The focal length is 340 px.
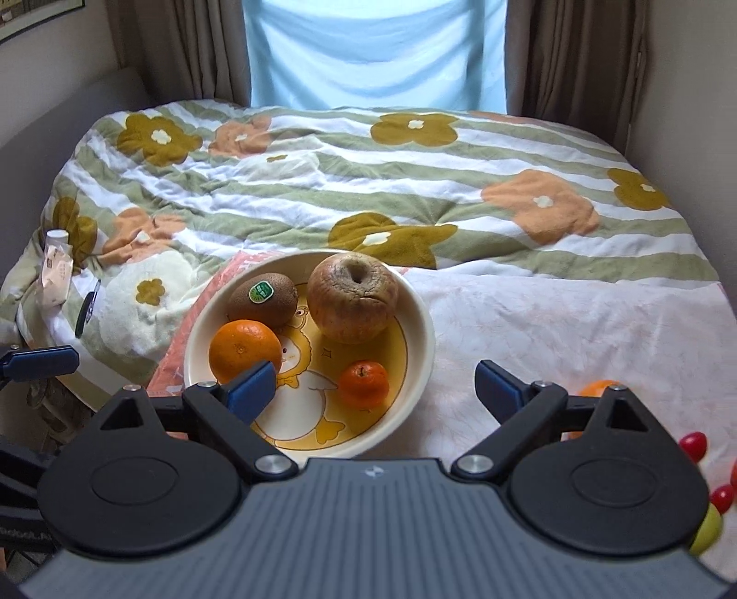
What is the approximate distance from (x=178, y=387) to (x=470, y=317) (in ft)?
0.89

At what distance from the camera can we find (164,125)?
98.1 cm

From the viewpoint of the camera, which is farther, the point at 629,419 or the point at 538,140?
the point at 538,140

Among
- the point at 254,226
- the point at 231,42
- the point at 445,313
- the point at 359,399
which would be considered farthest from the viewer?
the point at 231,42

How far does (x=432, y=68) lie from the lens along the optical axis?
1228 millimetres

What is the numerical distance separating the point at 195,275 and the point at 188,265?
44 millimetres

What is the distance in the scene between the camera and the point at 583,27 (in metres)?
0.82

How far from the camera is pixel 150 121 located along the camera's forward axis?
3.066 feet

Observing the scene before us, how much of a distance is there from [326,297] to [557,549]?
8.78 inches

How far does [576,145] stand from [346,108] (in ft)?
2.68

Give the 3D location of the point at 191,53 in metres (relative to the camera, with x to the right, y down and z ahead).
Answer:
(-0.767, -0.981, 1.054)

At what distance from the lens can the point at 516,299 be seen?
312 mm

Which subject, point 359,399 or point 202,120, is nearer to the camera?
point 359,399

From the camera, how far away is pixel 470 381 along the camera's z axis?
10.20 inches

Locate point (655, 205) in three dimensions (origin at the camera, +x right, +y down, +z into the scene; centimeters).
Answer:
(76.7, -21.7, 67.8)

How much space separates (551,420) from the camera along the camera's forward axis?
0.07 m

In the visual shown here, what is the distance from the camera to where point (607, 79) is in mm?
946

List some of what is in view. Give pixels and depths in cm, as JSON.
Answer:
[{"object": "flowered quilt", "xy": [322, 174], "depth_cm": 84.5}, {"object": "cream bowl", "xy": [426, 323], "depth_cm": 25.9}, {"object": "white cloth", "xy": [575, 323], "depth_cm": 28.6}]
